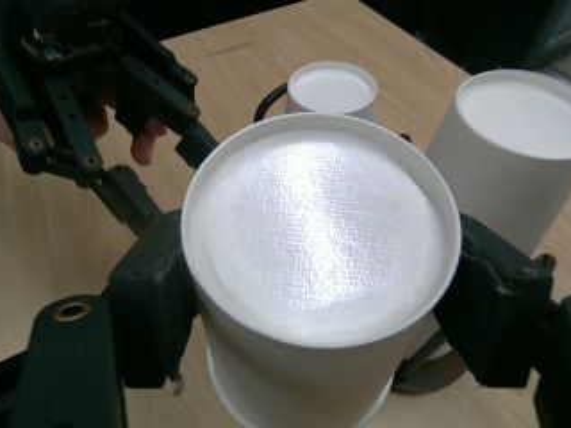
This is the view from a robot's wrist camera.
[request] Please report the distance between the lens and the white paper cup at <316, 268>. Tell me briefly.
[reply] It's about 7.6 cm away.
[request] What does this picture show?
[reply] A black robotic gripper holds an upside-down white paper cup over a wooden table, with more white cups and another black robotic arm nearby.
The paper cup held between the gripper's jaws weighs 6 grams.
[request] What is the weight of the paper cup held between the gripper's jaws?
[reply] 6 grams
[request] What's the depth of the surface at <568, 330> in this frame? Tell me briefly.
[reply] The surface at <568, 330> sits about 6.1 cm away.
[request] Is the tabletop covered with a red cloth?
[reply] No, the tabletop is bare and looks like light wood.
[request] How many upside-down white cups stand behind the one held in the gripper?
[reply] There are two white cups behind it.
